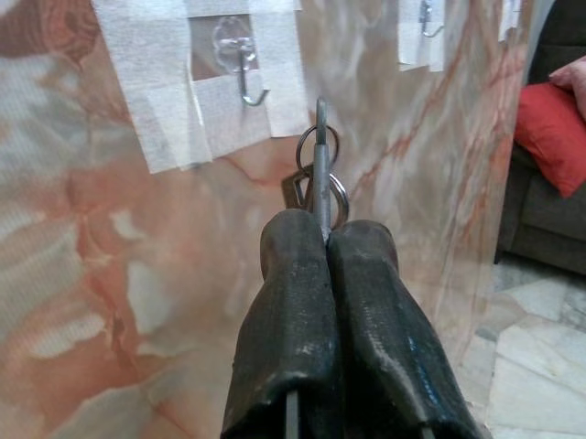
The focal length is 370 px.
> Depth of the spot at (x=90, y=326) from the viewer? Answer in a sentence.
Looking through the camera, the spot at (x=90, y=326) is about 13.1 centimeters away.
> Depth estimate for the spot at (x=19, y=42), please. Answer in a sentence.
The spot at (x=19, y=42) sits 10.0 centimeters from the camera.
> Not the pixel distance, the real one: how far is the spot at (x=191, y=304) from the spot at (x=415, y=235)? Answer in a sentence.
The spot at (x=415, y=235) lies at a distance from the spot at (x=191, y=304) of about 25.9 centimeters.
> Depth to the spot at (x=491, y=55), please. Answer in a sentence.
From where the picture was taken, the spot at (x=491, y=55) is about 45.3 centimeters away.
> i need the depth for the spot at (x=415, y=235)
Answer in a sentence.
The estimated depth of the spot at (x=415, y=235) from the camera is 36.4 centimeters.
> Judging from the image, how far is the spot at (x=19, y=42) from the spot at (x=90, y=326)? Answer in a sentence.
Taking depth into account, the spot at (x=19, y=42) and the spot at (x=90, y=326) are 9.1 centimeters apart.
